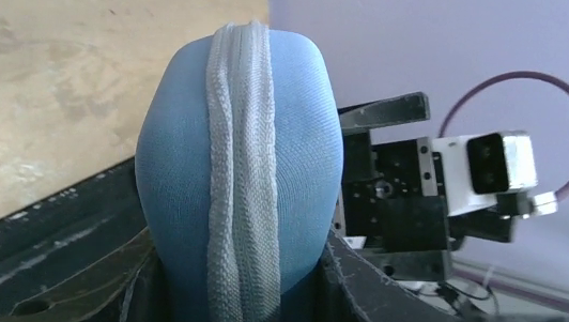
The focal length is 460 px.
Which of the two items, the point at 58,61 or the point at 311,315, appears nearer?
the point at 311,315

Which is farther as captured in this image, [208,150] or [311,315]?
[208,150]

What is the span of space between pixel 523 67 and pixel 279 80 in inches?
27.61

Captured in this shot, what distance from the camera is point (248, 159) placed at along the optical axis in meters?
0.085

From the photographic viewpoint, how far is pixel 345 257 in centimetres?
10.1

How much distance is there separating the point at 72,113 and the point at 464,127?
1.963 ft

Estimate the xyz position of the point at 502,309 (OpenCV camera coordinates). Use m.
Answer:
(0.368, 0.251, 0.793)

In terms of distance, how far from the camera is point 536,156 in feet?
2.365

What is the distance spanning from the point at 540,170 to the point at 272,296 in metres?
0.762

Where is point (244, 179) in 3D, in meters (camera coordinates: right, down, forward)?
(-0.008, 0.003, 0.085)

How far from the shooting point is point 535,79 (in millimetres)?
681

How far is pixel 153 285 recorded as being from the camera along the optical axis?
86mm

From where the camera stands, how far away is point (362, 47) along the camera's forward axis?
81.2cm

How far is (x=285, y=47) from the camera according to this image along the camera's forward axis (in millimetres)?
102

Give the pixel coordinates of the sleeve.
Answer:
[242,188]

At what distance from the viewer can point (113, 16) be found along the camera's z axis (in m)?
0.580

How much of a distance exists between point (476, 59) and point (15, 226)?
68.0 centimetres

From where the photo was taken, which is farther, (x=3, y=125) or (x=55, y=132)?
(x=55, y=132)
